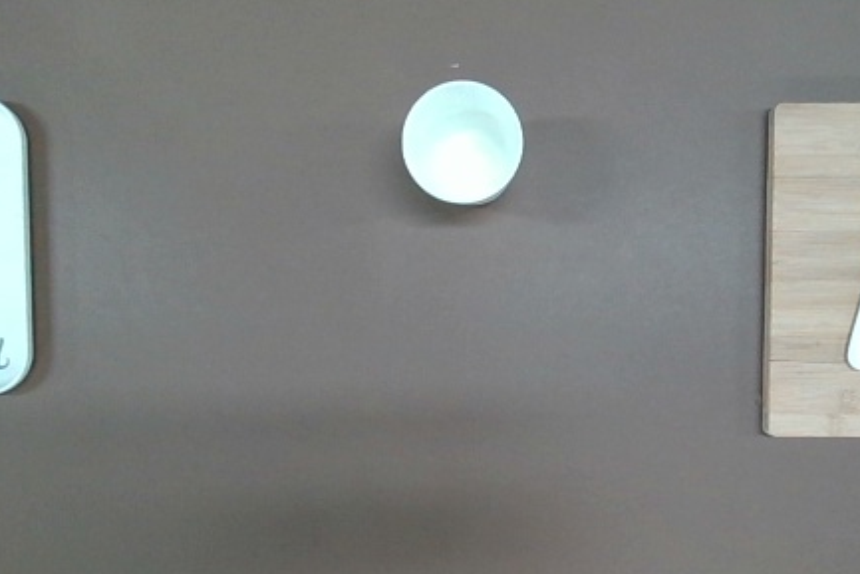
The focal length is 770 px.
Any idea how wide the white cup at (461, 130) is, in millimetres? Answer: Around 80mm, I'd say.
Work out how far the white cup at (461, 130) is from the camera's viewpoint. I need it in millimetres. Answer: Maybe 525mm.
